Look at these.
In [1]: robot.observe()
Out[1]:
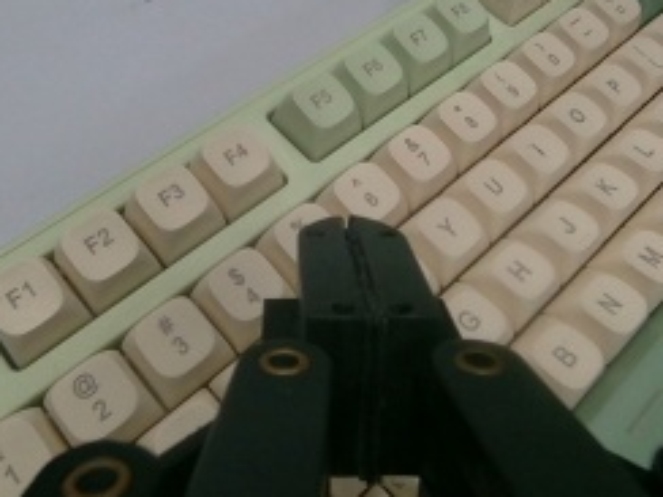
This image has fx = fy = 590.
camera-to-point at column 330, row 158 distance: 6.1 inches
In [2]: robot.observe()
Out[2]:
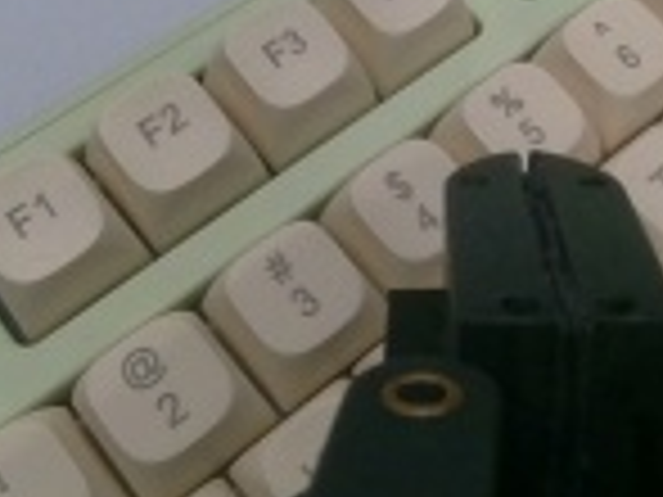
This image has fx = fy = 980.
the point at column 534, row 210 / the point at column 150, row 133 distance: 2.2 inches
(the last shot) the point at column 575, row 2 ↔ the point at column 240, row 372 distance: 2.9 inches
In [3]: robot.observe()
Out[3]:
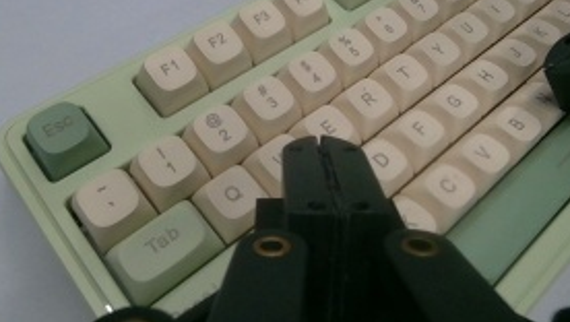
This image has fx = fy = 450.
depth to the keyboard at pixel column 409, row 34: 6.7 inches
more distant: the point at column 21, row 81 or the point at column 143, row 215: the point at column 21, row 81
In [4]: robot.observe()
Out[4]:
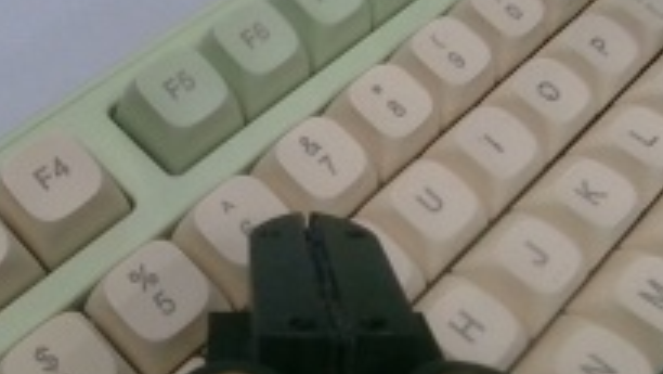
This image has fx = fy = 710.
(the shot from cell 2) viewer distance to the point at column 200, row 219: 5.1 inches
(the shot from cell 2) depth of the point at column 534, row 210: 3.5 inches
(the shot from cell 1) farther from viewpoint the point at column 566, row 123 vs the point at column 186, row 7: the point at column 186, row 7
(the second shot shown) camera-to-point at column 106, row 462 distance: 4.6 inches
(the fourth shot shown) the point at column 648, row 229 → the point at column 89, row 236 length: 4.0 inches
